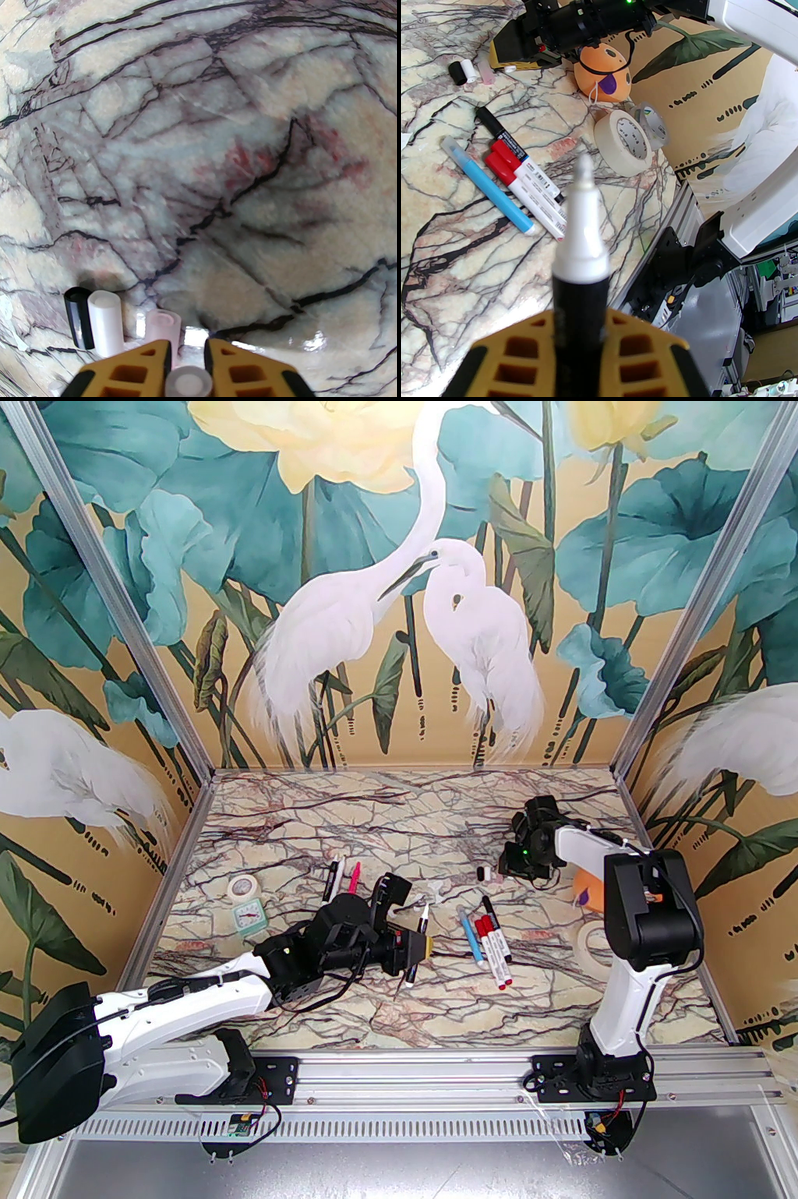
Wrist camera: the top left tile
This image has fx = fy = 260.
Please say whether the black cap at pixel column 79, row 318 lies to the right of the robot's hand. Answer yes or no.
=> no
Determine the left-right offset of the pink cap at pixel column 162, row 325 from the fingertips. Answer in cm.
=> left by 1.4cm
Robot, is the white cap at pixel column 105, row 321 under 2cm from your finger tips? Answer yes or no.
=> no
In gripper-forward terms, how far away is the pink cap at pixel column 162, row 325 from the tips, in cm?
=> roughly 0.7cm
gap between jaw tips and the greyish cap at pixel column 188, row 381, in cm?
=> roughly 3.1cm
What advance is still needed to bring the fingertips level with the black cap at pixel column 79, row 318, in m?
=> roughly 0.012m
